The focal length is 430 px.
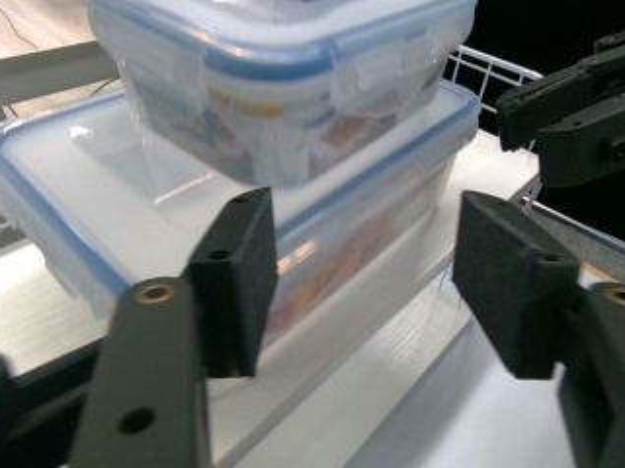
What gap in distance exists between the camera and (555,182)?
14.7 centimetres

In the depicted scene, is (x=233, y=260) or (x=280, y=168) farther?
(x=280, y=168)

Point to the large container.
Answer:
(217, 195)

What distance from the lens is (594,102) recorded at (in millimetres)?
177

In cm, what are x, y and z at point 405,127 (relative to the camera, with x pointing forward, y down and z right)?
(18.1, -4.6, 4.0)

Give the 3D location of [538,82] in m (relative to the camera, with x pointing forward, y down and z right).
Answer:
(0.171, -0.063, 0.094)

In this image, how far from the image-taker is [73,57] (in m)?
1.565

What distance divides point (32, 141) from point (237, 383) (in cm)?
12.0

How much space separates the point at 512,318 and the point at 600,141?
0.091m

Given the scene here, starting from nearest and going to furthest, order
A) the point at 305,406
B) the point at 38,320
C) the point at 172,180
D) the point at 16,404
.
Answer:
the point at 16,404, the point at 172,180, the point at 38,320, the point at 305,406

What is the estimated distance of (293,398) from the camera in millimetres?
167

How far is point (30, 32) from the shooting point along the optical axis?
232.6cm

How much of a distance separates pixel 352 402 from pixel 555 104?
0.278 meters

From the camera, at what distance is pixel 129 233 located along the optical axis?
0.434 feet

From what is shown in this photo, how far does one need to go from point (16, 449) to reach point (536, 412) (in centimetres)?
41.1

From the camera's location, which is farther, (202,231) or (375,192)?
(375,192)

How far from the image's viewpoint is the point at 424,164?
18.8cm

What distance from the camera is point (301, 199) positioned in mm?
143
